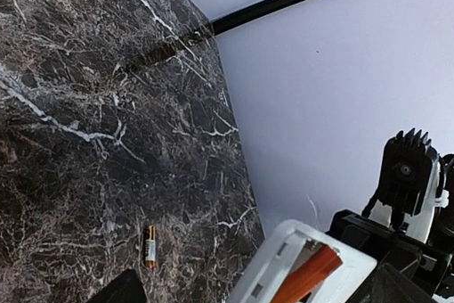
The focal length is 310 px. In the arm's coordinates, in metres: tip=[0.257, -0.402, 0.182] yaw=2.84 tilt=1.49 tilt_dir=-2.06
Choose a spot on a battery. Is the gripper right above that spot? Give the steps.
Battery: pixel (150, 230)
Spot straight below the gripper: (259, 286)
Offset right in the image: about 0.102 m (measured in the arm's xy plane; from this camera angle, the point appears left of the landing spot)
Offset up in the image: about 0.127 m
Image right, in the arm's axes = (cos(yaw), sin(yaw)) = (cos(2.84), sin(2.84)) = (-0.955, 0.297)
Image up, in the arm's axes = (-sin(yaw), cos(yaw)) = (-0.297, -0.955)
Move = offset right * image right + offset up * image up = 0.102 * (-0.955, 0.297) + 0.127 * (-0.297, -0.955) = (-0.135, -0.091) m
Goal = tip + move = (0.257, -0.402) + (-0.135, -0.091) = (0.122, -0.493) m
Distance to move = sqrt((-0.135)^2 + (-0.091)^2) = 0.163 m
Lined up (within 0.02 m)? 0.163 >= 0.02, so no
